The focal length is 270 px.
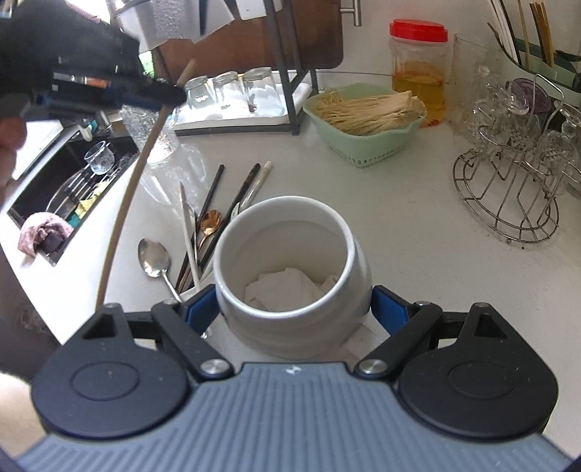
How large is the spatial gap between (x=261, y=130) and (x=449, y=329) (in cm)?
41.1

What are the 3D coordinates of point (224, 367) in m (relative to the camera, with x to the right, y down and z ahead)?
(-0.017, 0.034, 0.057)

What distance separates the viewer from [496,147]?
25.4cm

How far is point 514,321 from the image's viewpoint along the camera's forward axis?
180 millimetres

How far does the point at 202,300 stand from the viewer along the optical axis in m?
0.110

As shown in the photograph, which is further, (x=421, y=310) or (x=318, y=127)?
(x=318, y=127)

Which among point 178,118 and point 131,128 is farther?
point 178,118

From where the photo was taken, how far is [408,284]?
230mm

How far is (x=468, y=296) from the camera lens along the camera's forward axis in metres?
0.208

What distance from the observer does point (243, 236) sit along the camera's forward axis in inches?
5.14

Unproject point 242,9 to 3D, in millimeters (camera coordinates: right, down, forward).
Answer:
(-71, -293, 275)

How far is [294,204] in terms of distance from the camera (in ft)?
0.434

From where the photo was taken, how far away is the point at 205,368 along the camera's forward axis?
56 millimetres

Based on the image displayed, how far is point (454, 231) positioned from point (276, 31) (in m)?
0.324

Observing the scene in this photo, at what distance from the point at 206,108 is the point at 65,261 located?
1.328ft

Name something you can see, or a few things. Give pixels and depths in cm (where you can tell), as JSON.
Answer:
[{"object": "copper spoon", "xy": [211, 222], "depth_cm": 31.3}, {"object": "sink", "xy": [69, 189], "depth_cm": 52.0}, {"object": "red-lidded jar", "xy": [418, 73], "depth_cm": 32.4}, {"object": "white ceramic jar", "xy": [291, 269]}, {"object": "silver spoon", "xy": [154, 258], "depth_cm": 28.8}]

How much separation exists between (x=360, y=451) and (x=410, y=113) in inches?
12.57

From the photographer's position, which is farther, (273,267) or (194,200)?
(194,200)
